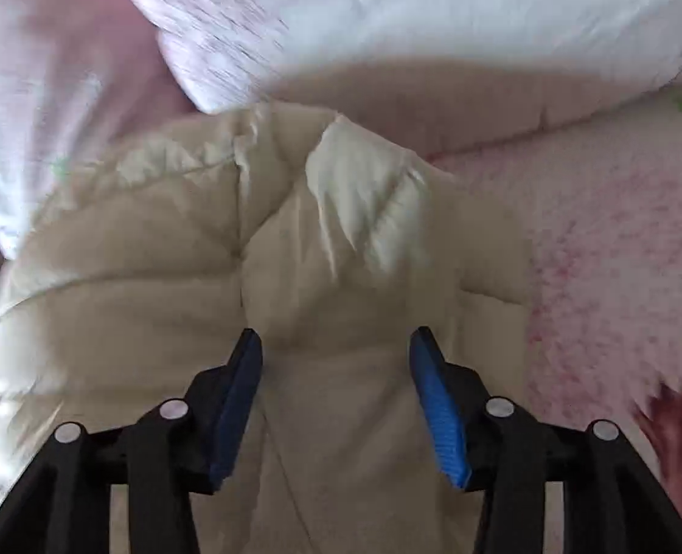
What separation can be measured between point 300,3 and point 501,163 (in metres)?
0.139

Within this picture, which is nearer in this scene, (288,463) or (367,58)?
(288,463)

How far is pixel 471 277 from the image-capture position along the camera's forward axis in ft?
0.419

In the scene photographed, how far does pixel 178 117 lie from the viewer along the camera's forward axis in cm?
26.2

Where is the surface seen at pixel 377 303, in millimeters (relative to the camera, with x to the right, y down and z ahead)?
(12, 9, 119)

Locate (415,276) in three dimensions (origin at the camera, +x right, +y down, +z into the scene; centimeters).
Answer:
(2.4, 0.0, 11.8)

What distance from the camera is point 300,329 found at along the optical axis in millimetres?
117

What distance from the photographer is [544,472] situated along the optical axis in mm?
57

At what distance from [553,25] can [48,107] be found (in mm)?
379

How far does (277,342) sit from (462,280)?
6.6 centimetres

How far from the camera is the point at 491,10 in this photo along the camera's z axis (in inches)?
5.59

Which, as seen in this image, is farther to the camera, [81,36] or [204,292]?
[81,36]

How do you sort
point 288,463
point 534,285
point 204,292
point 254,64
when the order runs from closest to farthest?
point 288,463 < point 204,292 < point 534,285 < point 254,64

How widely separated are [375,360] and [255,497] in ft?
0.188

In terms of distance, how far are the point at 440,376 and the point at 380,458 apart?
0.033 m

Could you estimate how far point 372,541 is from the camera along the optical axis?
0.089 m

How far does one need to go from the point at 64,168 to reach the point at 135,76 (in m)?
0.114

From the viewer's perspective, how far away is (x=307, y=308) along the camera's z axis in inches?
4.57

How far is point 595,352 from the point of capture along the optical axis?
121 mm

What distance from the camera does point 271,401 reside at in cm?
11.0

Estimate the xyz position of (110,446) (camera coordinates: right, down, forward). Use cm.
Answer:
(-5.4, 4.1, 6.9)

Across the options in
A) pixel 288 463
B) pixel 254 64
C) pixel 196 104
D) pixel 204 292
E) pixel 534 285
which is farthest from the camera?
pixel 196 104

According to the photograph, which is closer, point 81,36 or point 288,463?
point 288,463
